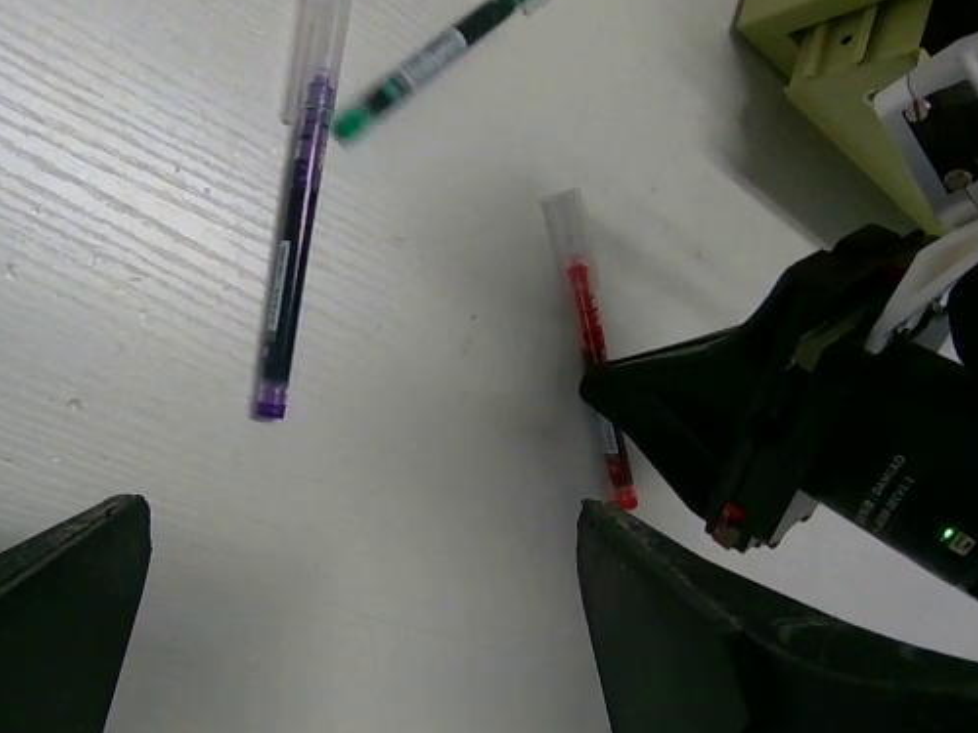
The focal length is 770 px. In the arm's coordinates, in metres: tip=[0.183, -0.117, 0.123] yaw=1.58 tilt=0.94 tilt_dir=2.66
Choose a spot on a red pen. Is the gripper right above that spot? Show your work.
Red pen: at (577, 296)
Spot straight below the gripper: (180, 453)
Gap right in the picture ≈ 0.166 m
Gap up in the picture ≈ 0.055 m
Picture right, in the arm's axes = (cos(yaw), sin(yaw)) = (cos(1.58), sin(1.58)) = (-0.009, 1.000)
Picture up, in the arm's axes = (-sin(yaw), cos(yaw)) = (-1.000, -0.009)
Move = gap right × picture right + gap up × picture up = 0.166 × (-0.009, 1.000) + 0.055 × (-1.000, -0.009) = (-0.056, 0.166) m
Goal = tip + move = (0.183, -0.117) + (-0.056, 0.166) = (0.127, 0.049) m
Distance to move = √((-0.056)² + 0.166²) = 0.175 m
Lined up (within 0.02 m)? 0.175 ≥ 0.02, so no
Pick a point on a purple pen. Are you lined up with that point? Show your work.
Purple pen: at (294, 227)
Spot straight below the gripper: (180, 453)
Gap right in the picture ≈ 0.038 m
Gap up in the picture ≈ 0.073 m
Picture right, in the arm's axes = (cos(yaw), sin(yaw)) = (cos(1.58), sin(1.58)) = (-0.009, 1.000)
Picture up, in the arm's axes = (-sin(yaw), cos(yaw)) = (-1.000, -0.009)
Move = gap right × picture right + gap up × picture up = 0.038 × (-0.009, 1.000) + 0.073 × (-1.000, -0.009) = (-0.073, 0.037) m
Goal = tip + move = (0.183, -0.117) + (-0.073, 0.037) = (0.110, -0.080) m
Distance to move = √((-0.073)² + 0.037²) = 0.082 m
Lined up (within 0.02 m)? 0.082 ≥ 0.02, so no
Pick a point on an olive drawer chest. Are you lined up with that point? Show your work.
Olive drawer chest: at (842, 34)
Spot straight below the gripper: (180, 453)
Gap right in the picture ≈ 0.270 m
Gap up in the picture ≈ 0.168 m
Picture right, in the arm's axes = (cos(yaw), sin(yaw)) = (cos(1.58), sin(1.58)) = (-0.009, 1.000)
Picture up, in the arm's axes = (-sin(yaw), cos(yaw)) = (-1.000, -0.009)
Move = gap right × picture right + gap up × picture up = 0.270 × (-0.009, 1.000) + 0.168 × (-1.000, -0.009) = (-0.170, 0.268) m
Goal = tip + move = (0.183, -0.117) + (-0.170, 0.268) = (0.013, 0.151) m
Distance to move = √((-0.170)² + 0.268²) = 0.317 m
Lined up (within 0.02 m)? 0.317 ≥ 0.02, so no
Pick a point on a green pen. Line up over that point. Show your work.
Green pen: at (450, 42)
Spot straight below the gripper: (180, 453)
Gap right in the picture ≈ 0.100 m
Gap up in the picture ≈ 0.145 m
Picture right, in the arm's axes = (cos(yaw), sin(yaw)) = (cos(1.58), sin(1.58)) = (-0.009, 1.000)
Picture up, in the arm's axes = (-sin(yaw), cos(yaw)) = (-1.000, -0.009)
Move = gap right × picture right + gap up × picture up = 0.100 × (-0.009, 1.000) + 0.145 × (-1.000, -0.009) = (-0.146, 0.099) m
Goal = tip + move = (0.183, -0.117) + (-0.146, 0.099) = (0.037, -0.018) m
Distance to move = √((-0.146)² + 0.099²) = 0.176 m
Lined up already (within 0.02 m)? 0.176 ≥ 0.02, so no
